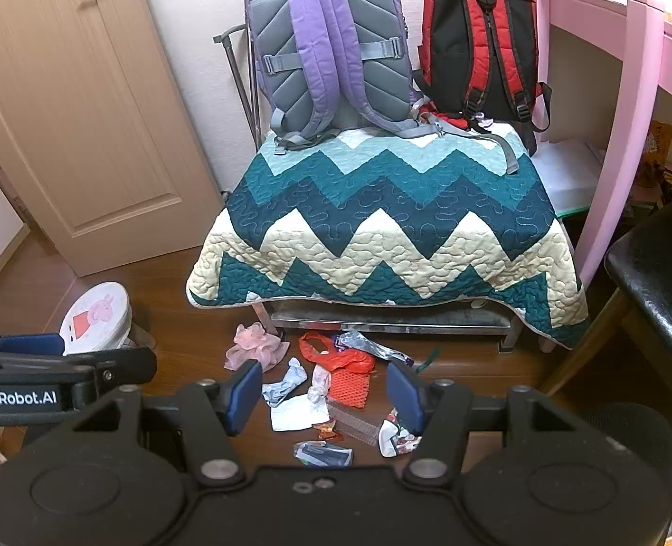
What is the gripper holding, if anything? Nothing, it looks empty
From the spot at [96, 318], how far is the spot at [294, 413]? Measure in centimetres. I'd say 62.2cm.
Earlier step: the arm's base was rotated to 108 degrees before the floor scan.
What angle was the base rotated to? The base was rotated to 108 degrees.
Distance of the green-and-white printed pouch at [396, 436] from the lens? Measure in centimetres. 64.8cm.
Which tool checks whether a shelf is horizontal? A spirit level
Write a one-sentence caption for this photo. A robot gripper faces a small pile of litter on a wooden floor, below two backpacks on a zigzag-patterned cover.
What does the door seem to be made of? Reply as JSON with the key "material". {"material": "wood"}
